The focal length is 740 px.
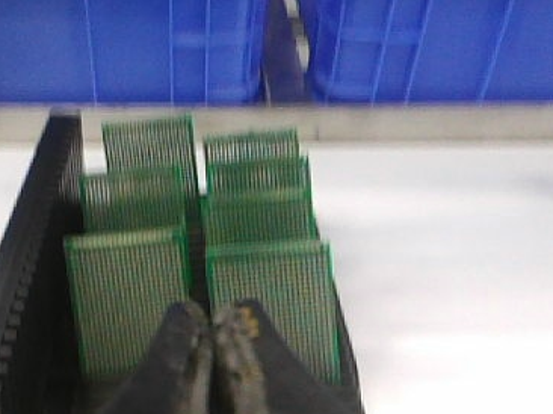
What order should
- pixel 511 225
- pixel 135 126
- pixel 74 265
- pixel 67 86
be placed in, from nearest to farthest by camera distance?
pixel 74 265, pixel 135 126, pixel 511 225, pixel 67 86

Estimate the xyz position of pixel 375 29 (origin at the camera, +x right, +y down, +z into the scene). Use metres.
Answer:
(0.079, -0.142, 0.598)

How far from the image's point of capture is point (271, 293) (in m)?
0.357

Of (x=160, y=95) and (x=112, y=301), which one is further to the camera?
(x=160, y=95)

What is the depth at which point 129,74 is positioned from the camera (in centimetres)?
60.1

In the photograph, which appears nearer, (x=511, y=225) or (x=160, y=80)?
(x=511, y=225)

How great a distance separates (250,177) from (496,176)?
0.276 metres

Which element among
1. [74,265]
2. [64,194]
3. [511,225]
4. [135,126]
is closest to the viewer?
[74,265]

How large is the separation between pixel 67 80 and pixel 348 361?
34.8 cm

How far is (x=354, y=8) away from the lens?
58.3 cm

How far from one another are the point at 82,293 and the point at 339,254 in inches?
8.18

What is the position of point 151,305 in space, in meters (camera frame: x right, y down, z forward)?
(-0.064, 0.051, 0.378)

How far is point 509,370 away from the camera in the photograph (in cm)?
44.0

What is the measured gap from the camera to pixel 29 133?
615mm

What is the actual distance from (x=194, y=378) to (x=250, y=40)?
1.713 ft

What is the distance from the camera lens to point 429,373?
1.420 ft

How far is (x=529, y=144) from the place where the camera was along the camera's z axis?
0.674 meters

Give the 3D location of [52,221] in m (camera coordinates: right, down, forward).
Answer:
(-0.115, 0.007, 0.373)

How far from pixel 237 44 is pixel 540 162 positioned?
0.273 m

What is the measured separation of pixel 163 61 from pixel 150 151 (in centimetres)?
14.6

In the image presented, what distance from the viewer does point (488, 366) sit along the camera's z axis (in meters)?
0.442

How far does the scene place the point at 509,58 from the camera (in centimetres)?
63.1

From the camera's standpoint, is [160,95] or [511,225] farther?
[160,95]
